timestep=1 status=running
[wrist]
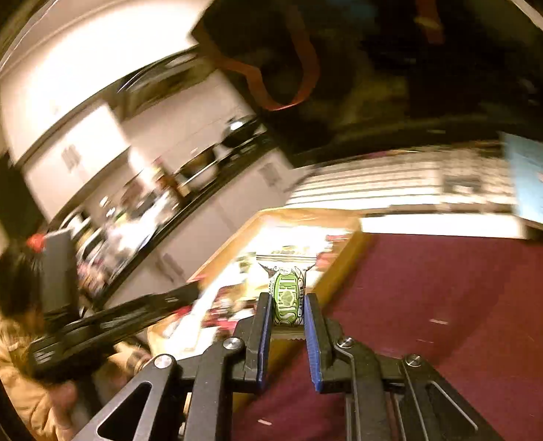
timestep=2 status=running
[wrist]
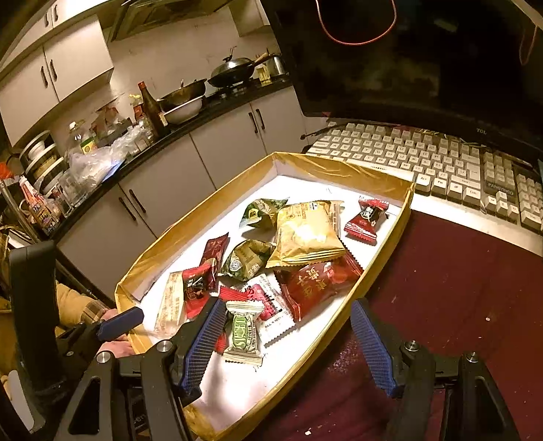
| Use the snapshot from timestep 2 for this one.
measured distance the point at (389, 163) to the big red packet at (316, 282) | 21.4 centimeters |
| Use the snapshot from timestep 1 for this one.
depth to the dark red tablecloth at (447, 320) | 14.0 centimeters |
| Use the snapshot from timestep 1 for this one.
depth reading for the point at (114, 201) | 111.6 centimeters |
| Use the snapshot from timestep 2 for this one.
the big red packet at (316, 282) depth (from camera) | 16.7 centimeters |
